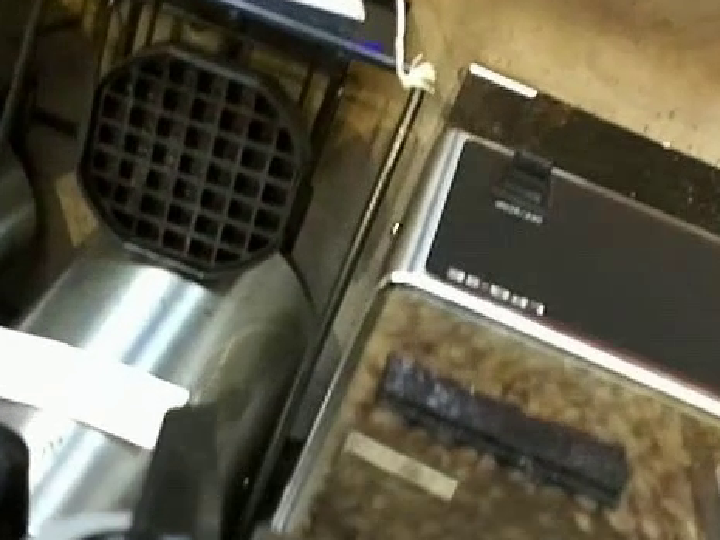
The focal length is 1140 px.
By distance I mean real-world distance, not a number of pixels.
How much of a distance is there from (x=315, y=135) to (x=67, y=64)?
0.533 ft

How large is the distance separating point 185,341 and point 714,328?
0.803ft

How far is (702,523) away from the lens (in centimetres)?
29.2

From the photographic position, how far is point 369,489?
257 millimetres

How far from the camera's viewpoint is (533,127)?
0.597 metres

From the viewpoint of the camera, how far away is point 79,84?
2.067 feet

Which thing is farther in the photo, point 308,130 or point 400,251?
point 308,130

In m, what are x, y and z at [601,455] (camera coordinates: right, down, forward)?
(0.064, 0.050, 0.302)

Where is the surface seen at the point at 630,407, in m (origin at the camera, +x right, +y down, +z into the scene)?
(0.080, 0.041, 0.336)

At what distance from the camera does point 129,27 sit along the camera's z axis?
54.6 cm

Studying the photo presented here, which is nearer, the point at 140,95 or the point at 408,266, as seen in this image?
the point at 408,266

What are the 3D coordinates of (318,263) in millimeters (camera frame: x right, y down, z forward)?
(-23, -3, 618)

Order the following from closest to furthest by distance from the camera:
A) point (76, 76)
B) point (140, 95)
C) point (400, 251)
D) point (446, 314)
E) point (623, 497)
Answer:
point (623, 497)
point (446, 314)
point (400, 251)
point (140, 95)
point (76, 76)

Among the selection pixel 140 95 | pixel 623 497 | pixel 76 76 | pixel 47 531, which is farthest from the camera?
pixel 76 76

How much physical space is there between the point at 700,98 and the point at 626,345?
256 mm

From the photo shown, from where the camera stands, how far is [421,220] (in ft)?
1.322

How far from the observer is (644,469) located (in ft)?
1.005

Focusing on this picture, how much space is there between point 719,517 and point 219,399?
0.281 m

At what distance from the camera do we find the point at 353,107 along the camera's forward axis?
0.558m

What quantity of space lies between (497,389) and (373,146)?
0.286 meters

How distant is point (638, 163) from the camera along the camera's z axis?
23.53 inches

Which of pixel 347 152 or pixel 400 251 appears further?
pixel 347 152

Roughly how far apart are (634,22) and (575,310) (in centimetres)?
24.6
